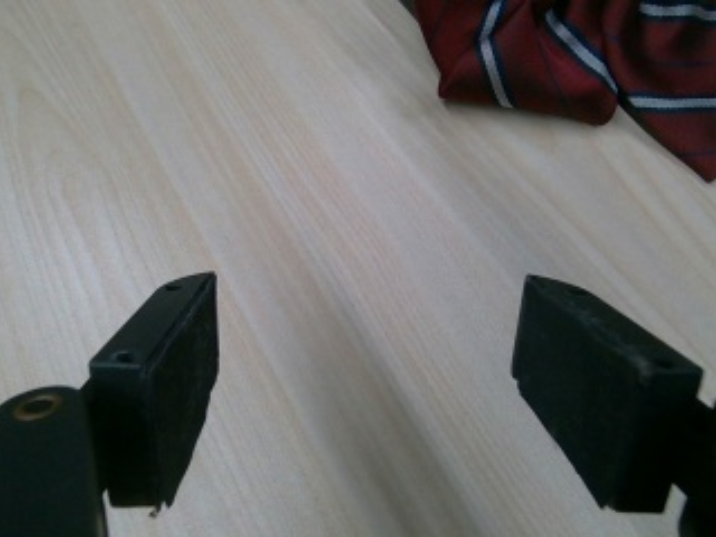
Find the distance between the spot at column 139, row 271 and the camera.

I'd say 17 cm.

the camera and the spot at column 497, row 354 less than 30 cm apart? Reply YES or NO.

YES

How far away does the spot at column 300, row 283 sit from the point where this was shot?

Estimated at 17 cm.

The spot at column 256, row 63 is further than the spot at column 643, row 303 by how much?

Depth difference is 3 cm.

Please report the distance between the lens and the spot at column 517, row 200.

18 cm.

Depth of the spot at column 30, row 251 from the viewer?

The camera is 18 cm from the spot at column 30, row 251.

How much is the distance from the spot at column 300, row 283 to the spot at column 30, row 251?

Somewhere around 11 cm.

